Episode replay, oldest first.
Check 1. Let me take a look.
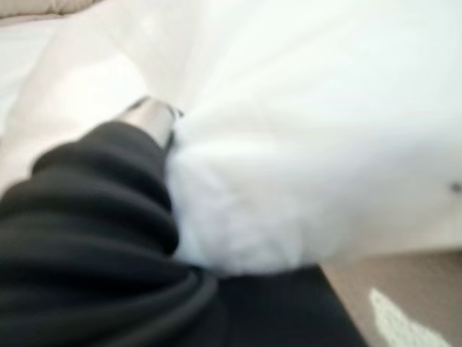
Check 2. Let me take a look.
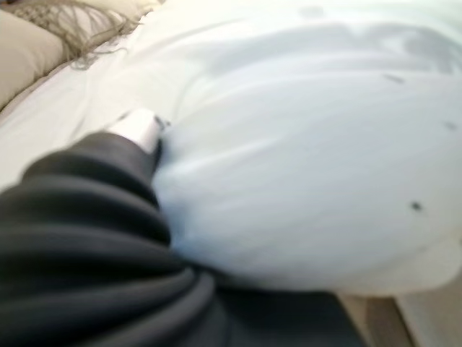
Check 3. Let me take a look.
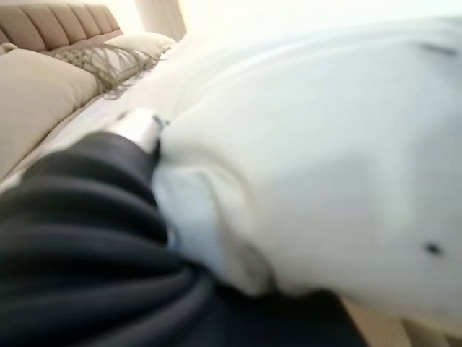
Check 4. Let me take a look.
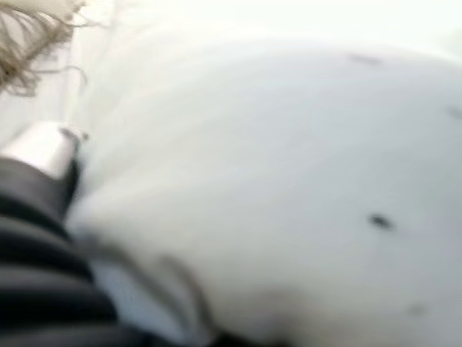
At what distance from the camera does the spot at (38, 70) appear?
29.8 inches
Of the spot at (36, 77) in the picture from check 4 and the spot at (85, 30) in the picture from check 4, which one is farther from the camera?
the spot at (85, 30) in the picture from check 4
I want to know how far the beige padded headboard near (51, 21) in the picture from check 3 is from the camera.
40.0 inches
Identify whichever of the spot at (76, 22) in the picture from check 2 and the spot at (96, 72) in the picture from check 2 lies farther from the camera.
the spot at (76, 22) in the picture from check 2
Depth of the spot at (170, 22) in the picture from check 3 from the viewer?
89.1 inches
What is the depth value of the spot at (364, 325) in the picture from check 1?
5.5 inches
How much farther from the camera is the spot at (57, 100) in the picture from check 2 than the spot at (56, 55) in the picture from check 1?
5.1 inches
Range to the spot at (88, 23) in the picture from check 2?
29.3 inches
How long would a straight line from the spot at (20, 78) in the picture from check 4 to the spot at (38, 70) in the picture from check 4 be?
2.3 inches
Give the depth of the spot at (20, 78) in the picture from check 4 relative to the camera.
28.0 inches
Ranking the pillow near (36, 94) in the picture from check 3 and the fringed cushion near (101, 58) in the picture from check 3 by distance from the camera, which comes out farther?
the fringed cushion
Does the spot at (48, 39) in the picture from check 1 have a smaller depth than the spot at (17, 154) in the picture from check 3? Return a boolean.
true
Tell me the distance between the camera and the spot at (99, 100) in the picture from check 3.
27.7 inches
